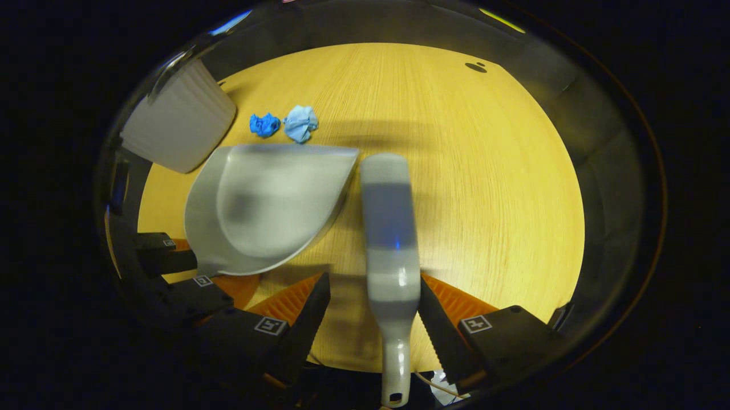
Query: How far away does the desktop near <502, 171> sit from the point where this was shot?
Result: 6.6 inches
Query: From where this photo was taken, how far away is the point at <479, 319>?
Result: 2.5 inches
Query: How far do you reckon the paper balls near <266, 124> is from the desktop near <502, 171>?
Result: 11.7 inches
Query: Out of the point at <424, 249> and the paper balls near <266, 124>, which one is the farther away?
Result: The paper balls near <266, 124>
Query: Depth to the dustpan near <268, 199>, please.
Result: 7.2 inches
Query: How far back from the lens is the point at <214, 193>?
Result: 7.2 inches
